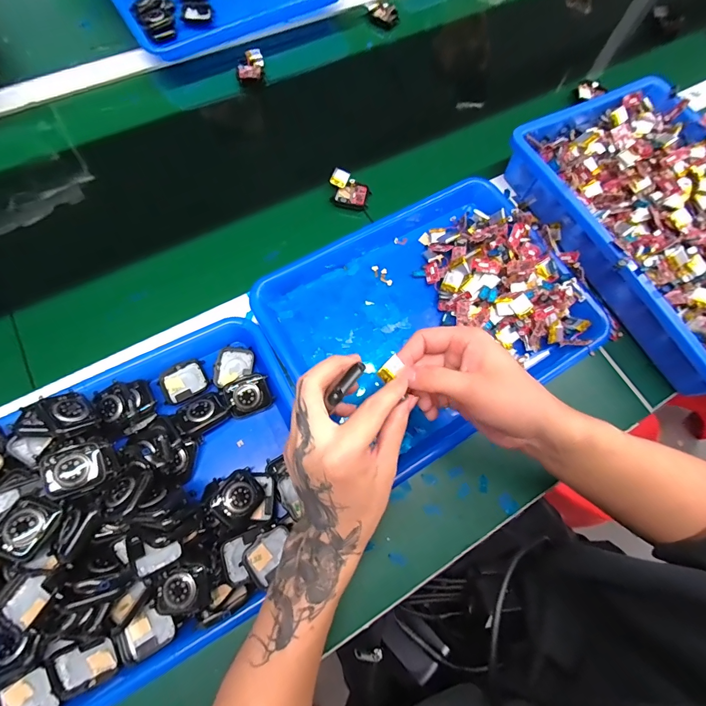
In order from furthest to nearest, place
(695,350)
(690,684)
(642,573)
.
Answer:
(695,350) → (642,573) → (690,684)

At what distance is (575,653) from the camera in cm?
29.7

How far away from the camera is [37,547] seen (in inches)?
10.74

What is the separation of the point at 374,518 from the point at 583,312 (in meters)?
0.330

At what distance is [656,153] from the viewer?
44.5 centimetres

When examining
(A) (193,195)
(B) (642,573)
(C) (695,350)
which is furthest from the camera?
(A) (193,195)

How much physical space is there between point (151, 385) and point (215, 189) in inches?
31.17

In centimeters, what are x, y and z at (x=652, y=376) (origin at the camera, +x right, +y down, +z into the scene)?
(33.7, 2.6, 41.1)

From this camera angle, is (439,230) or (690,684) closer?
(690,684)

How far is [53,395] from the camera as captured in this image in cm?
31.9

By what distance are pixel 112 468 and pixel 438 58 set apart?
1422 mm

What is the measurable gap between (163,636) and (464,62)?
1.475m

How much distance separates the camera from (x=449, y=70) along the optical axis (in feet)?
3.832

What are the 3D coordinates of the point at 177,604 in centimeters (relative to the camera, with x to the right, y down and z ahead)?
(-13.4, 19.3, 28.0)

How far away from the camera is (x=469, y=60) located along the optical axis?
110.7 cm

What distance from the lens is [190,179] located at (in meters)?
0.929

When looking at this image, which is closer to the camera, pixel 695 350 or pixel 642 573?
pixel 642 573

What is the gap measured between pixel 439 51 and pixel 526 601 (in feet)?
4.669

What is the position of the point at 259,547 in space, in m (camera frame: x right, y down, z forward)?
(-0.078, 0.164, 0.307)

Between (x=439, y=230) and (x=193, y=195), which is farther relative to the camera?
(x=193, y=195)

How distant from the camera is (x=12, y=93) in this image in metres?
0.511

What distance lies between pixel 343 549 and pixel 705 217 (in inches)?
21.22

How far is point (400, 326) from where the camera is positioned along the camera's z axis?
407mm
